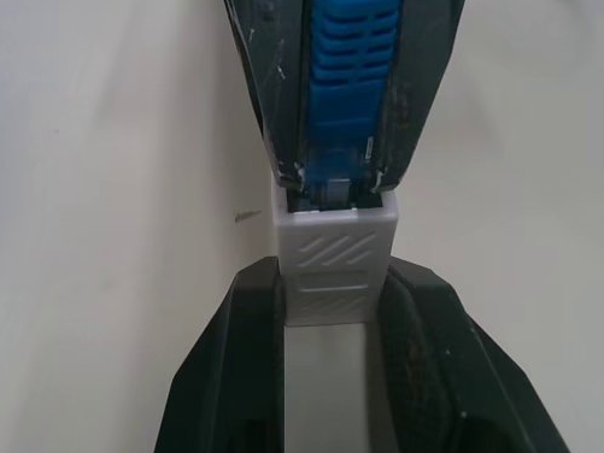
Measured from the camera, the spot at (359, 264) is 83 millimeters away.
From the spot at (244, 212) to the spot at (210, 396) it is 66 millimeters.
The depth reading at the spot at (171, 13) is 181 millimeters.
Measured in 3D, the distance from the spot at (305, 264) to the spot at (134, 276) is 50 millimeters.
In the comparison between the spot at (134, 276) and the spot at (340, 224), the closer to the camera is the spot at (340, 224).
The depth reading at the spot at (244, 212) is 123 millimeters.
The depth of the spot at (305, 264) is 82 millimeters.
